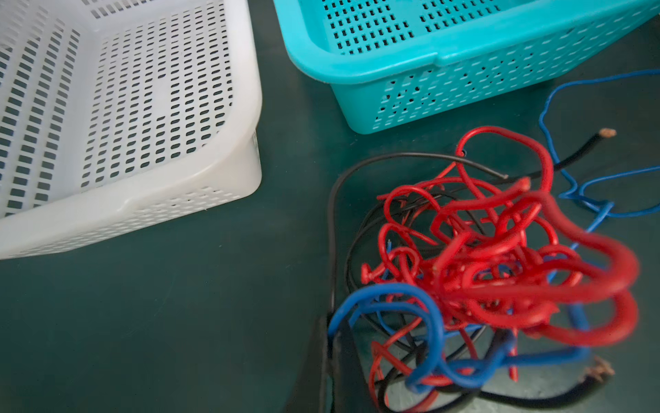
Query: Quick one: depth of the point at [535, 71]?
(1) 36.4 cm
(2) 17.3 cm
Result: 2
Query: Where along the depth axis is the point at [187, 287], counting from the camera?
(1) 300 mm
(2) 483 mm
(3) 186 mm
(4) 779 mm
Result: 3
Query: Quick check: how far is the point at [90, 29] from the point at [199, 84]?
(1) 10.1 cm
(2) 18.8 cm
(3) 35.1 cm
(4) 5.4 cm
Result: 2
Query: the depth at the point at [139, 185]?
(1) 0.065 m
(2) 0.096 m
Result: 2
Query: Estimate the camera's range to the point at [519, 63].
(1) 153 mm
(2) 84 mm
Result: 1
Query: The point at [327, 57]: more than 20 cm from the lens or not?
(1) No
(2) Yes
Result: 1
